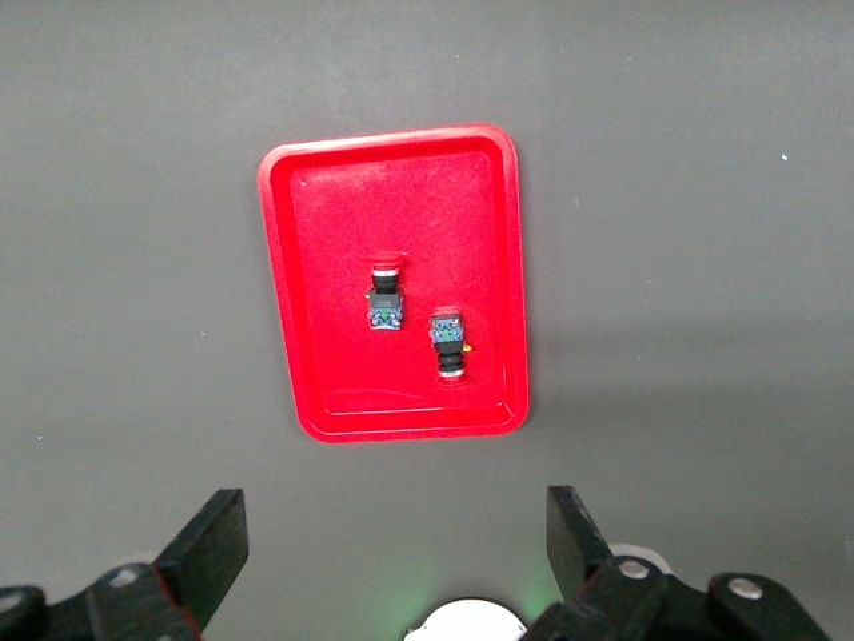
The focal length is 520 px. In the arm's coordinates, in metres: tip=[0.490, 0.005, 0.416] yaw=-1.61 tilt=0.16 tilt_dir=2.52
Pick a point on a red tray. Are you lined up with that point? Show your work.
Red tray: at (431, 194)
Spot straight below the gripper: (456, 296)
Offset right in the picture: about -0.024 m
Offset up in the picture: about 0.111 m
Picture right, in the arm's axes = (cos(yaw), sin(yaw)) = (cos(-1.61), sin(-1.61)) = (-0.039, -0.999)
Picture up, in the arm's axes = (-sin(yaw), cos(yaw)) = (0.999, -0.039)
Move = offset right * picture right + offset up * picture up = -0.024 * (-0.039, -0.999) + 0.111 * (0.999, -0.039) = (0.112, 0.020) m
New position = tip + move = (0.490, 0.005) + (0.112, 0.020) = (0.602, 0.025) m
Length of the move = sqrt(0.112^2 + 0.020^2) = 0.114 m
Lined up (within 0.02 m)? 0.114 >= 0.02, so no
